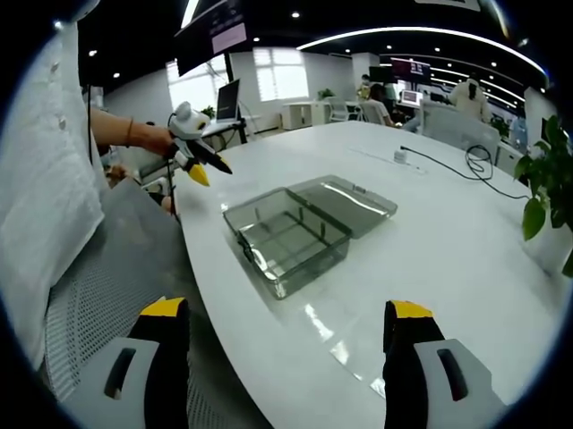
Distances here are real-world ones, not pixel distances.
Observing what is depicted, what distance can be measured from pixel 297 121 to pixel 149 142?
496.9cm

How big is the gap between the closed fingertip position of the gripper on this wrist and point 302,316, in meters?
0.078

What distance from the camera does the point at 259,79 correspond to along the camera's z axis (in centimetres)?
406.2

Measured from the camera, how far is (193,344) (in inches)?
5.96

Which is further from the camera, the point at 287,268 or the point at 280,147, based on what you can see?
the point at 280,147

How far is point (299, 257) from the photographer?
255 mm

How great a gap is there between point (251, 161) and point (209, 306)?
0.524m

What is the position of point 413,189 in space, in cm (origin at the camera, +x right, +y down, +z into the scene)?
(29.2, -6.8, 36.6)

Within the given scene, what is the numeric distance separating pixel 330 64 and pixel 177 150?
6.620 m

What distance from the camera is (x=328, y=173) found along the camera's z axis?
46.7 centimetres

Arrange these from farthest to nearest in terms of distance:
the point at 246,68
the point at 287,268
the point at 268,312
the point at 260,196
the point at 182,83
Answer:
the point at 246,68
the point at 182,83
the point at 260,196
the point at 287,268
the point at 268,312

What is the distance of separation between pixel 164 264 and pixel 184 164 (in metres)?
0.187

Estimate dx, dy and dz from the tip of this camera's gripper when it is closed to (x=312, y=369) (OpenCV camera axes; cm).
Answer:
(1.9, 8.2, 1.1)

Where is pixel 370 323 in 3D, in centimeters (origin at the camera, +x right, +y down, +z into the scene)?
(8.8, 11.3, 16.5)

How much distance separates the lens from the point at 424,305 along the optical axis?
0.163 m

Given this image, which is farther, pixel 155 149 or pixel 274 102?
pixel 274 102

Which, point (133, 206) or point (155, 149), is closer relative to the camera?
point (133, 206)

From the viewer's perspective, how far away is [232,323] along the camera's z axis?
18.5 cm

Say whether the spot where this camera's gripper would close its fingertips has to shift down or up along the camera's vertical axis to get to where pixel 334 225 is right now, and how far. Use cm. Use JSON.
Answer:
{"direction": "up", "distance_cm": 5.2}

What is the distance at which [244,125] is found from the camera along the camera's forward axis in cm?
103.3

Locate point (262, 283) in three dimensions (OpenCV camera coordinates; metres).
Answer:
(-0.031, 0.083, 0.229)

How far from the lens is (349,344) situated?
151mm

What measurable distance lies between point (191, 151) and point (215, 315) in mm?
378

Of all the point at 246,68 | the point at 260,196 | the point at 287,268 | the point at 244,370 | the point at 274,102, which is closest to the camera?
the point at 244,370

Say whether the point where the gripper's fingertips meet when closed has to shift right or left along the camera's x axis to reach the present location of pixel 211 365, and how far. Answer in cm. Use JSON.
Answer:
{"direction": "left", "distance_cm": 8.1}

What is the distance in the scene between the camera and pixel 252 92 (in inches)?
164.89

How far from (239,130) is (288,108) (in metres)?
4.085
